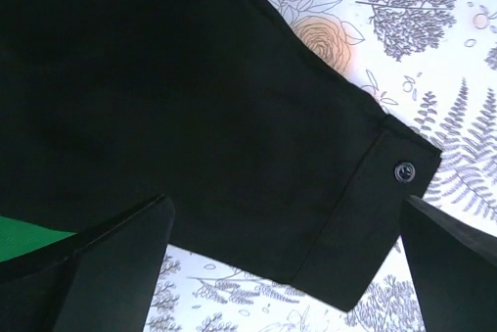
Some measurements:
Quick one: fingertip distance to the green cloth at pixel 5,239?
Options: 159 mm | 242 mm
159 mm
